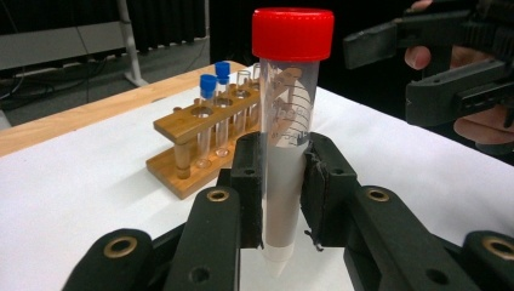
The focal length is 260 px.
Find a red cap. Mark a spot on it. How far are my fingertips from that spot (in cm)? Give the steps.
Where the fingertips would meet: at (281, 161), depth ≈ 11.2 cm
Red cap: at (291, 30), depth ≈ 6.6 cm
Ahead = object depth - fingertip depth = 6.6 - 11.2 = -4.6 cm
Right of the fingertips ≈ -0.2 cm
Down from the fingertips ≈ -3.6 cm
Total distance = sqrt(ahead^2 + right^2 + down^2) = sqrt((-4.6)^2 + (-0.2)^2 + (-3.6)^2) = 5.8 cm
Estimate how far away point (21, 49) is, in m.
1.287
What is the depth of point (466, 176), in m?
0.359
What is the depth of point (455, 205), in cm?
31.4
